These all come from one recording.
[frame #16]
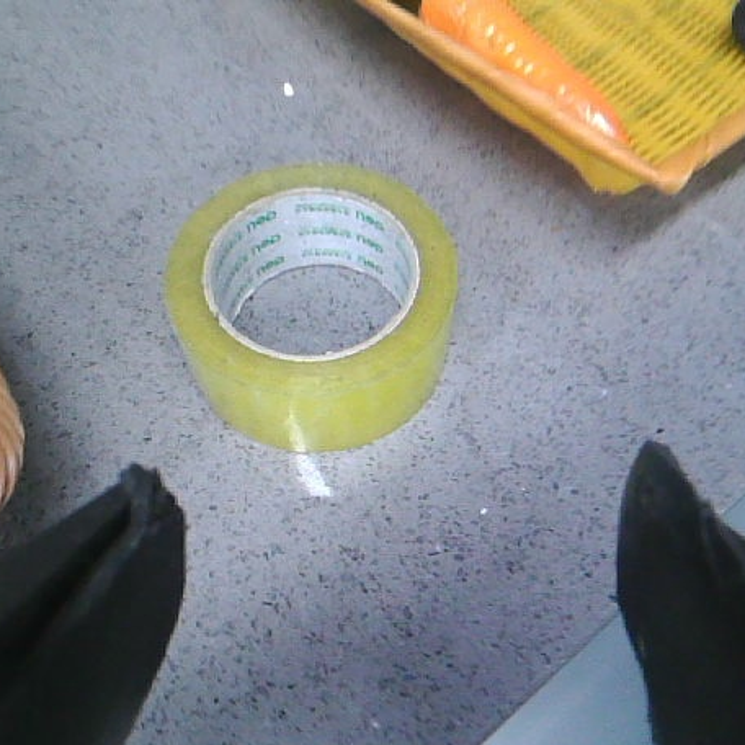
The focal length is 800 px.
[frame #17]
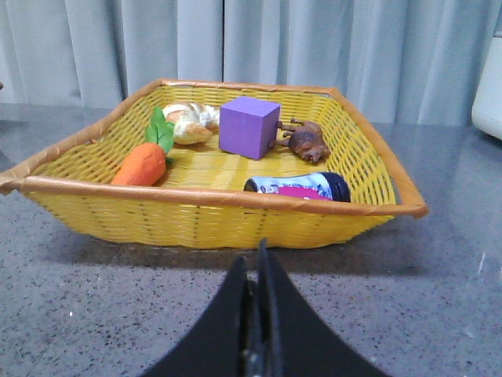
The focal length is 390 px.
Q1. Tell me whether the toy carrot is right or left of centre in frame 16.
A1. right

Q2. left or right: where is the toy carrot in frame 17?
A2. left

